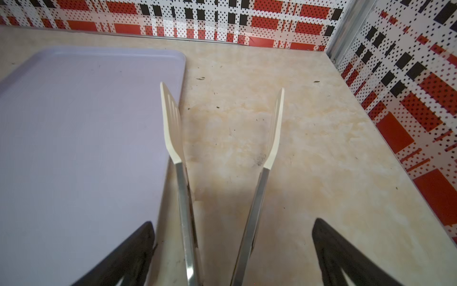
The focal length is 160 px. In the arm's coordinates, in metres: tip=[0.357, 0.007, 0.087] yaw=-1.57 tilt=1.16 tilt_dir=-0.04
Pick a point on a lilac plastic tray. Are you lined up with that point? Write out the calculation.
Lilac plastic tray: pixel (84, 154)
Going straight down, the gripper lands at: (223, 250)
Error right in the picture ≈ -0.171 m
Error up in the picture ≈ 0.091 m
Picture right, in the arm's axes = (cos(yaw), sin(yaw)) = (cos(-1.57), sin(-1.57)) = (0.001, -1.000)
Picture up, in the arm's axes = (-sin(yaw), cos(yaw)) = (1.000, 0.001)
Move = error right × picture right + error up × picture up = -0.171 × (0.001, -1.000) + 0.091 × (1.000, 0.001) = (0.091, 0.171) m
Target = tip + move = (0.357, 0.007) + (0.091, 0.171) = (0.448, 0.178) m
Distance to move = √(0.091² + 0.171²) = 0.194 m
Lined up (within 0.02 m)? 0.194 ≥ 0.02, so no
